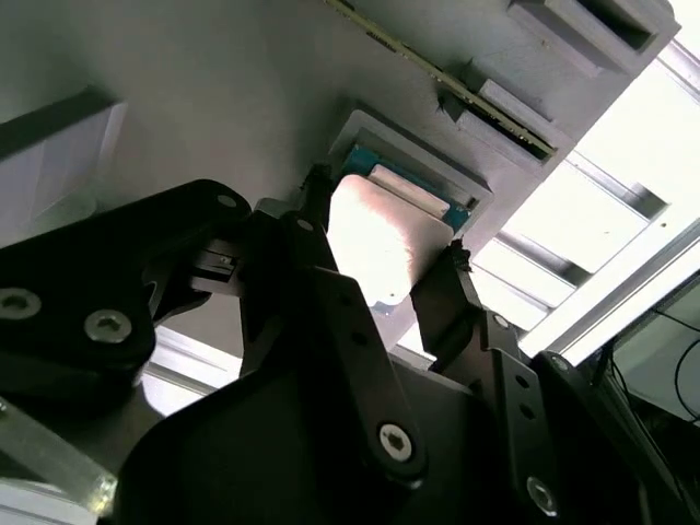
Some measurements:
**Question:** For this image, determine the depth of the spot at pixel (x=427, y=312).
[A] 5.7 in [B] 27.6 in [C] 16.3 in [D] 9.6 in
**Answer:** [A]

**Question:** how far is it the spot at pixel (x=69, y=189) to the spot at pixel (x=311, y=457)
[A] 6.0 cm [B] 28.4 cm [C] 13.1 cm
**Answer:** [C]

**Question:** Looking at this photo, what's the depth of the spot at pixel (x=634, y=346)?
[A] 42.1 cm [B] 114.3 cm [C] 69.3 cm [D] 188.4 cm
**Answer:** [B]

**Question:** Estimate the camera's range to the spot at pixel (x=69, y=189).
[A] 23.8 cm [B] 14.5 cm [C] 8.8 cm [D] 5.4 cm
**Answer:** [B]

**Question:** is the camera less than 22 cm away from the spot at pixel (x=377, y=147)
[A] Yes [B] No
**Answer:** [A]

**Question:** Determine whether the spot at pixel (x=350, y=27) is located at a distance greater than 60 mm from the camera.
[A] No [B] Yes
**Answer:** [B]

